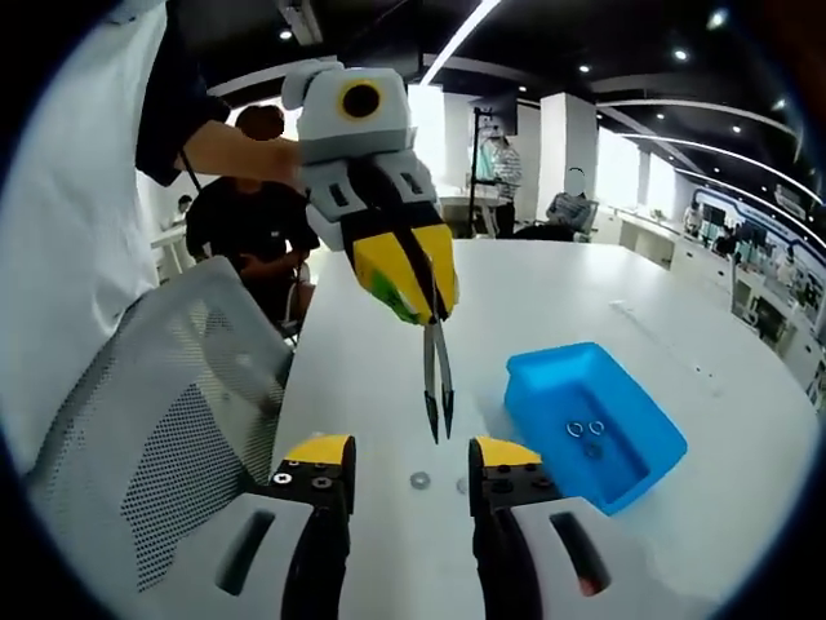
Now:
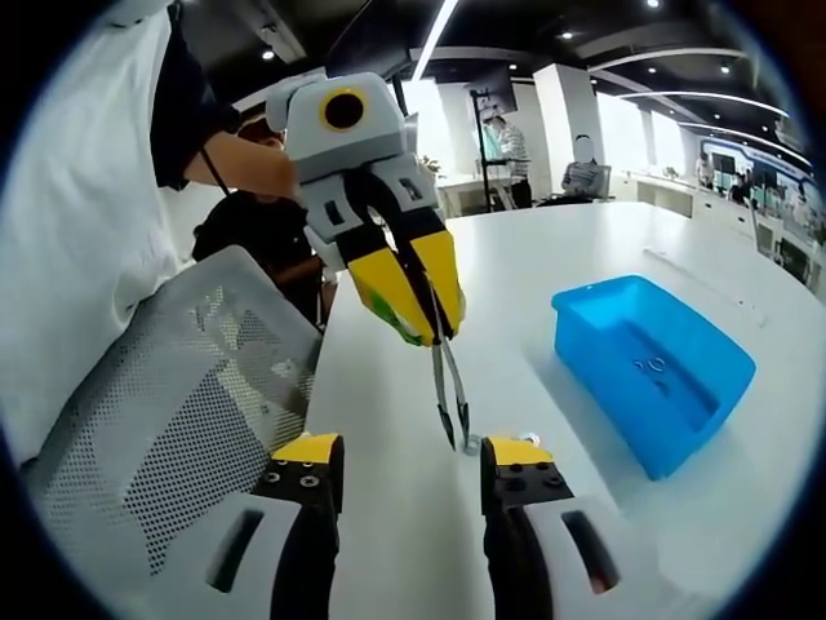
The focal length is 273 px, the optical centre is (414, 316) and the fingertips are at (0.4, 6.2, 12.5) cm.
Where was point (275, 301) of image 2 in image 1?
[249, 312]
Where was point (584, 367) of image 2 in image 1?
[526, 426]
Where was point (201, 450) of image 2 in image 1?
[183, 460]
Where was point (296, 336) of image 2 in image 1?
[266, 349]
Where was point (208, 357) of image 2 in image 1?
[190, 367]
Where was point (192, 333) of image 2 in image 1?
[176, 343]
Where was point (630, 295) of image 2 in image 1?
[583, 360]
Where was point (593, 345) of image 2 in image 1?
[537, 406]
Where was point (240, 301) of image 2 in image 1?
[218, 311]
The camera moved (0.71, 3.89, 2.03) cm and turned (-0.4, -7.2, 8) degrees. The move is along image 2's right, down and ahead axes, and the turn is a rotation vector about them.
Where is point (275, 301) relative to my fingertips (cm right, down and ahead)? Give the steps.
Match in image 1: (249, 312)
Lens distortion: too large to triangulate
Estimated depth: about 28.7 cm
Right of the camera: about -16.1 cm
Down from the camera: about -1.7 cm
From the fingertips = (right, down, depth) - fingertips = (-16.1, -1.7, 28.7) - (0.4, 6.2, 12.5) = (-16.5, -7.9, 16.2) cm
Between the fingers? no
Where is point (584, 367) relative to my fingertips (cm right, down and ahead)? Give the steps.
Match in image 1: (526, 426)
Lens distortion: too large to triangulate
Estimated depth: about 17.7 cm
Right of the camera: about 12.9 cm
Down from the camera: about 3.9 cm
From the fingertips = (right, down, depth) - fingertips = (12.9, 3.9, 17.7) - (0.4, 6.2, 12.5) = (12.5, -2.3, 5.2) cm
Between the fingers? no
